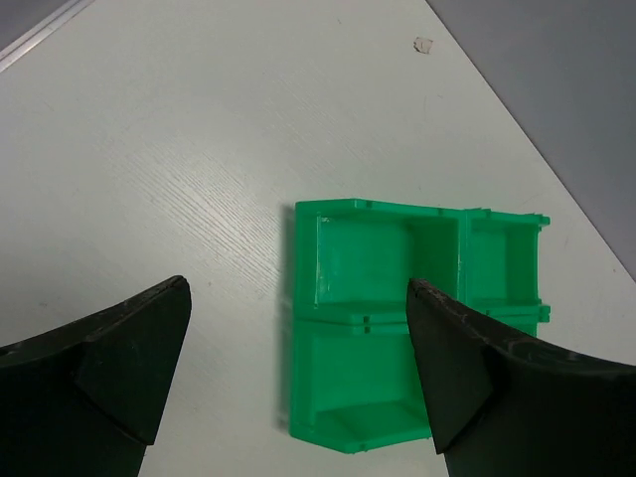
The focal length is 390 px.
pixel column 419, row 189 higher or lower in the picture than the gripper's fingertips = higher
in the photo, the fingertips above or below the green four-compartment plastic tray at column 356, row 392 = above
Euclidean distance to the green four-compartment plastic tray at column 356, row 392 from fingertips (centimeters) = 34.5
